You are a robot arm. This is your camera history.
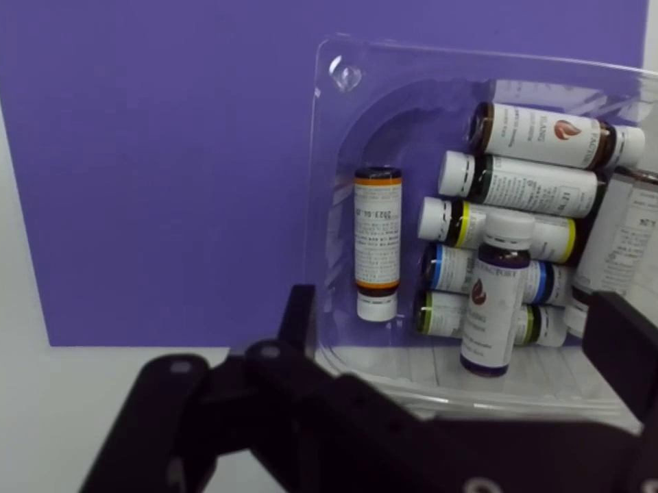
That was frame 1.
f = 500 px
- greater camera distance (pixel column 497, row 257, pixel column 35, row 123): pixel column 35, row 123
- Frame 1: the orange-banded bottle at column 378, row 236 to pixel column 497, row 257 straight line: 59 mm
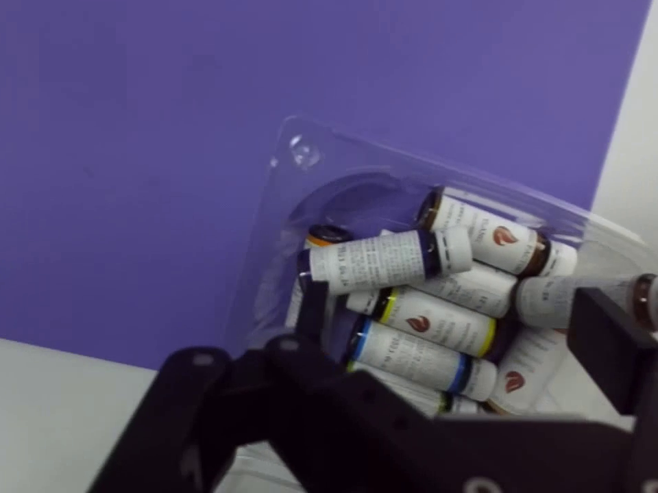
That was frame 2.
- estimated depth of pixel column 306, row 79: 257 mm
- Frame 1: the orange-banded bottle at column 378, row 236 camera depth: 247 mm
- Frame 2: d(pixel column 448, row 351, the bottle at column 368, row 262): 67 mm
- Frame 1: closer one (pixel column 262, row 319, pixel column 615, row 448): pixel column 615, row 448
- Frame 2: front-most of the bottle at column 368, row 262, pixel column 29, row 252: the bottle at column 368, row 262
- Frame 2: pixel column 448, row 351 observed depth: 253 mm
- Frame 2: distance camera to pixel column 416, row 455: 75 mm
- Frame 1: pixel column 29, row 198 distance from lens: 291 mm
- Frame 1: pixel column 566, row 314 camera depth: 245 mm
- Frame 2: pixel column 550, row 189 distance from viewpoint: 258 mm
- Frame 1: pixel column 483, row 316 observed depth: 234 mm
